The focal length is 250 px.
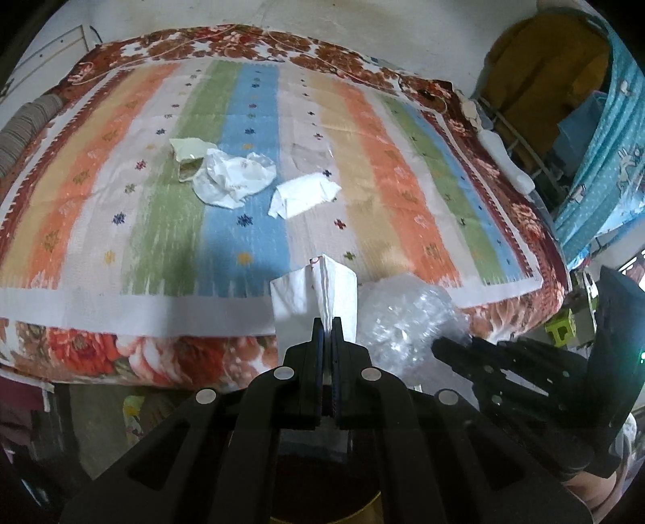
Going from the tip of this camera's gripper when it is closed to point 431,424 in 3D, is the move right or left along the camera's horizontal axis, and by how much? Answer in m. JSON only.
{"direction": "right", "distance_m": 0.032}

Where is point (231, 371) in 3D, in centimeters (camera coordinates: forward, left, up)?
(24.7, 10.6, -11.7)

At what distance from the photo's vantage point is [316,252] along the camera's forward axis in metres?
0.34

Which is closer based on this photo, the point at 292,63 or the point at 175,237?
the point at 175,237

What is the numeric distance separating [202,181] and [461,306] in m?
0.47

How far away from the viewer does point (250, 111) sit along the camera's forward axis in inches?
18.26

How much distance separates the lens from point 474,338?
158 mm

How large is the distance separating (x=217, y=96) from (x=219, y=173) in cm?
35.6

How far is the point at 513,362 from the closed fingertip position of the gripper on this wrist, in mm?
143

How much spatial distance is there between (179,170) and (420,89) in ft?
3.72

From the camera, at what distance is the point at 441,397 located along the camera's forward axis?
2.50 inches

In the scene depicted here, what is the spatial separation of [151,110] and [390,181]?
58.1cm

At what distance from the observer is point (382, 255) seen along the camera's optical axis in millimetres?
367

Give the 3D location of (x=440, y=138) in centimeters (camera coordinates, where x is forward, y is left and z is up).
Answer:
(76.5, -42.4, 47.7)

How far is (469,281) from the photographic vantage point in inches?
17.04

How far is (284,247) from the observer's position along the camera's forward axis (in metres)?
0.33

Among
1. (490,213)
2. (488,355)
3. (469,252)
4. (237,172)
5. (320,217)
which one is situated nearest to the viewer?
(488,355)

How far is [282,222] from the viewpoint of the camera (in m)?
0.35

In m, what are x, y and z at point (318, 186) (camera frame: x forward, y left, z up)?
(0.381, 0.012, 0.128)

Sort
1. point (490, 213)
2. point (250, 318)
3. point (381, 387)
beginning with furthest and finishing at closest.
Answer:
point (490, 213)
point (250, 318)
point (381, 387)

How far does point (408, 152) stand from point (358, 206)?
0.32m

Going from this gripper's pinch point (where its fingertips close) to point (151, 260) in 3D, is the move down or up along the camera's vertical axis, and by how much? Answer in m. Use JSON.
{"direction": "up", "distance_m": 0.042}

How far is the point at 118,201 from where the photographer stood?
26.4 cm

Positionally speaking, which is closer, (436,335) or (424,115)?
(436,335)

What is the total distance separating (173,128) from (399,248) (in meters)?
0.50

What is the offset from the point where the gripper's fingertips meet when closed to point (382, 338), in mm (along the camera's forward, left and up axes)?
(27, -38, -13)

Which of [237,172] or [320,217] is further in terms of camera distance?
[320,217]
